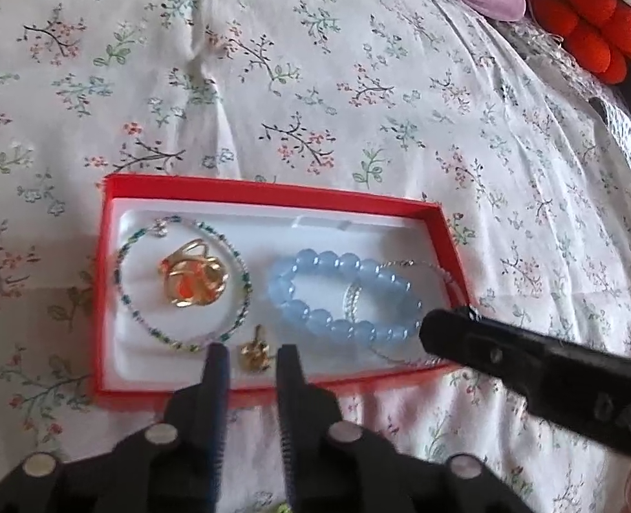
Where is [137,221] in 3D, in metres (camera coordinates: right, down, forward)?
(-0.077, -0.016, 0.160)

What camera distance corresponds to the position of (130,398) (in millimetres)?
119

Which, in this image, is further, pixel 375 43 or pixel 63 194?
pixel 375 43

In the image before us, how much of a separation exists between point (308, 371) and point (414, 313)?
0.07 meters

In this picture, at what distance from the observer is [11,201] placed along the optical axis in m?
0.17

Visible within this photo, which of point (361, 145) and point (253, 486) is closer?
point (253, 486)

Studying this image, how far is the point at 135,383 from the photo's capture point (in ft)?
0.43

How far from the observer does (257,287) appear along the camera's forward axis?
177 mm

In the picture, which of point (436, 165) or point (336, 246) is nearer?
point (336, 246)

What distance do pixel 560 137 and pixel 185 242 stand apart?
0.51 metres

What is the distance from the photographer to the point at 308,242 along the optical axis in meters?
0.20

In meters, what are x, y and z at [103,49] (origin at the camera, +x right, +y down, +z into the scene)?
(-0.156, -0.161, 0.242)

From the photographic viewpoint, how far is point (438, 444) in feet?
0.71

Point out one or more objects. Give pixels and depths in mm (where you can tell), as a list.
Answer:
- blue bead bracelet (335, 326)
- thin beaded bracelet (132, 303)
- red box (267, 189): 182 mm

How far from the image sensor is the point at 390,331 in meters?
0.19

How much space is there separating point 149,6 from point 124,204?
20.5cm

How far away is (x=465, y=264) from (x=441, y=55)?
24.7cm

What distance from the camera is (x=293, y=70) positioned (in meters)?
0.30
